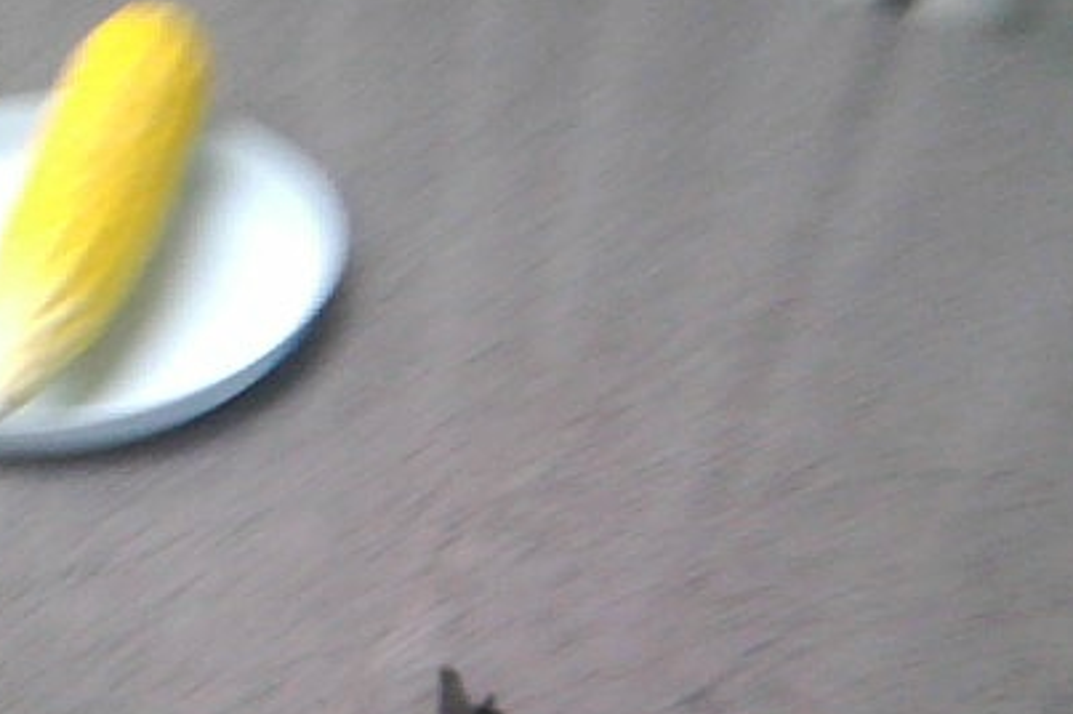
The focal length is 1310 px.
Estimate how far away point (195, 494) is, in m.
0.395
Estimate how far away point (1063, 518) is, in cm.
42.0
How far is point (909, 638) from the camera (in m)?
0.376
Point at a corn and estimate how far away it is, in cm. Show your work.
Pixel: (102, 190)
Edge pixels: (17, 188), (159, 241)
Size in the image = √((159 − 17)² + (241 − 188)²) = 152 px
Actual size ≈ 4.8 cm
Depth = focal length × actual size / size in the image = 1310 × 4.8 / 152 = 41.4 cm
